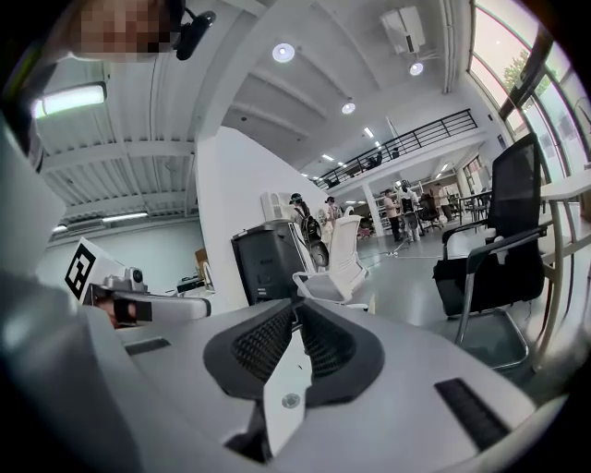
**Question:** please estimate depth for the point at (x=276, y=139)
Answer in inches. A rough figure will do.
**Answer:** about 223 inches

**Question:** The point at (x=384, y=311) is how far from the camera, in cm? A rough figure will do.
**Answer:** about 104 centimeters

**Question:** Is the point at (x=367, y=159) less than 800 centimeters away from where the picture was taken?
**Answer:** yes

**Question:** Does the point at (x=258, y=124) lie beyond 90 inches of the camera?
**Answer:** yes

